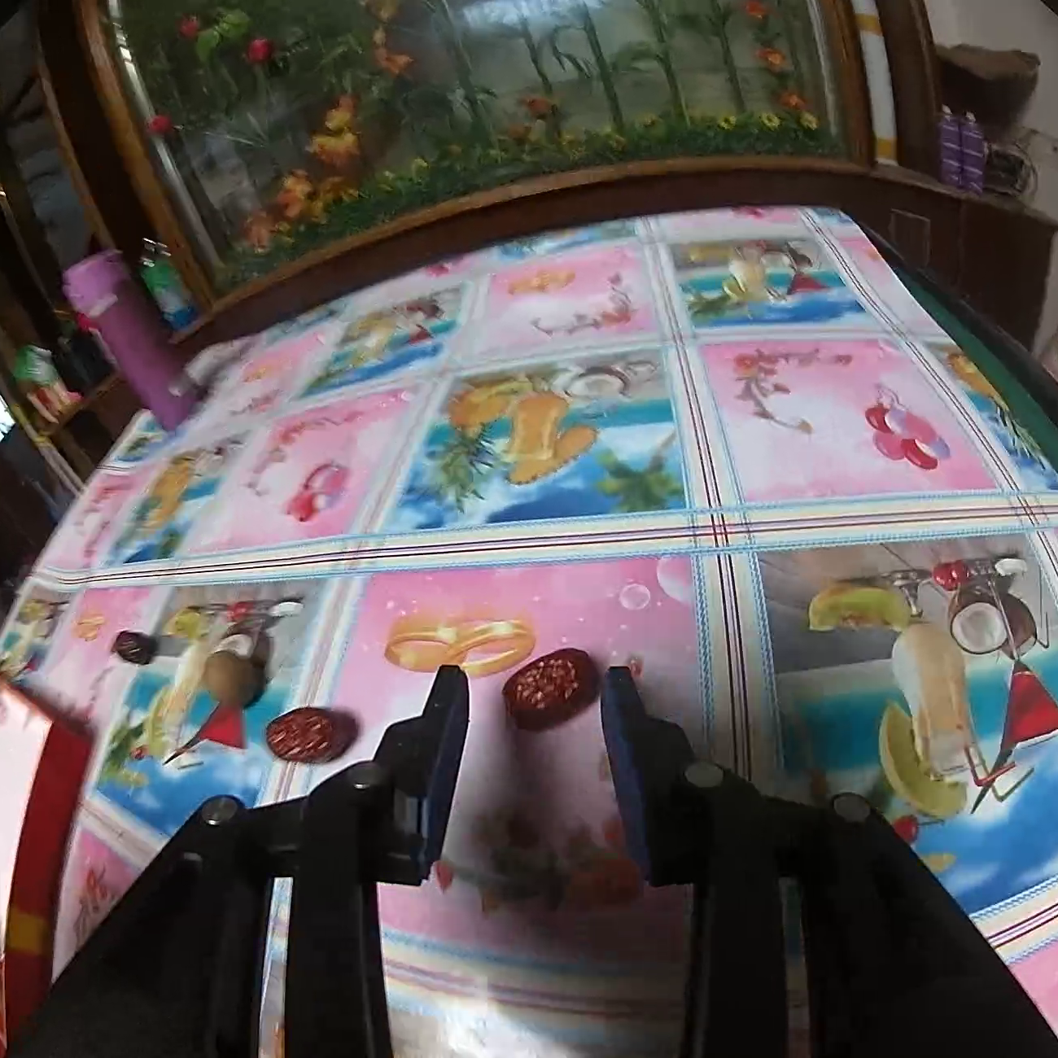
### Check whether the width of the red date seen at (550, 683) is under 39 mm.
Yes

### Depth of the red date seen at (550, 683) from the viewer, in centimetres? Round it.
14 cm

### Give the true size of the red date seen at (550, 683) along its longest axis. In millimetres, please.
31 mm

